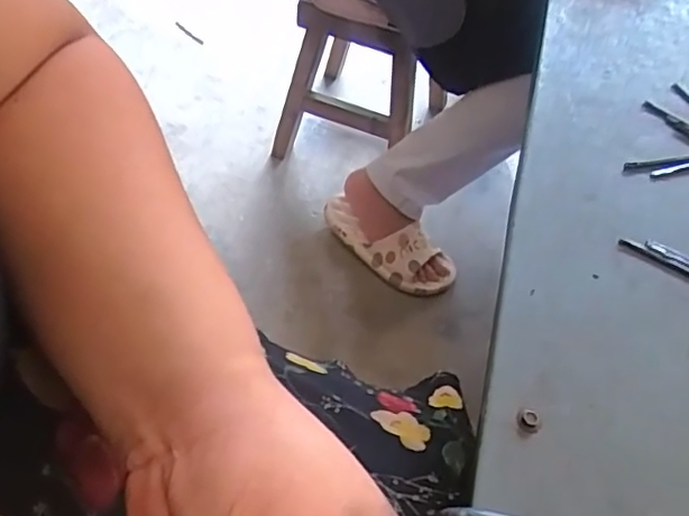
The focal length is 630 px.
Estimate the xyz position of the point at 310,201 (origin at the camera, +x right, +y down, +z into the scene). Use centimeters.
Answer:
(-6.0, -10.0, 111.3)

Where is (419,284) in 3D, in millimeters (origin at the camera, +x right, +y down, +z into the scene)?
(121, 43, 1023)

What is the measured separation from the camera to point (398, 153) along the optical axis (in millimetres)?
985

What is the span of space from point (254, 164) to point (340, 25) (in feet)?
1.369

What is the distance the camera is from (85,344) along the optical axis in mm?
238

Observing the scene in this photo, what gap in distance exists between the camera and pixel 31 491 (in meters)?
0.241

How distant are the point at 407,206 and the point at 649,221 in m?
0.566

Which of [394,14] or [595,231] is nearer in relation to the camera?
[595,231]

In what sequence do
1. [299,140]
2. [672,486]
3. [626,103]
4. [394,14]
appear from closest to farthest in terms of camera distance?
[672,486]
[626,103]
[394,14]
[299,140]

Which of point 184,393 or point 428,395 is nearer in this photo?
point 184,393

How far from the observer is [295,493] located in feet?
0.614

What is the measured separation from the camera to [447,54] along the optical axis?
1.160 metres

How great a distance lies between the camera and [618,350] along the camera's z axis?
0.382 meters

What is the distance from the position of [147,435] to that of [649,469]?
0.268m

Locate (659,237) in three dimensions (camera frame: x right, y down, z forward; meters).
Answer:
(0.221, -0.015, 0.443)

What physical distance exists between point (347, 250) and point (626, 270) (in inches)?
26.24

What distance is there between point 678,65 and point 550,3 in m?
0.130

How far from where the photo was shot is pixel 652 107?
52.4 centimetres

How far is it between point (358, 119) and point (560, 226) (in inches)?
26.04

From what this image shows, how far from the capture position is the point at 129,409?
21.8cm

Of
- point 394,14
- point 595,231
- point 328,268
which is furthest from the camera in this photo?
point 328,268

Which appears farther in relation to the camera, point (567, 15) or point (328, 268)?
point (328, 268)

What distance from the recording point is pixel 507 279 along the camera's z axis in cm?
41.0
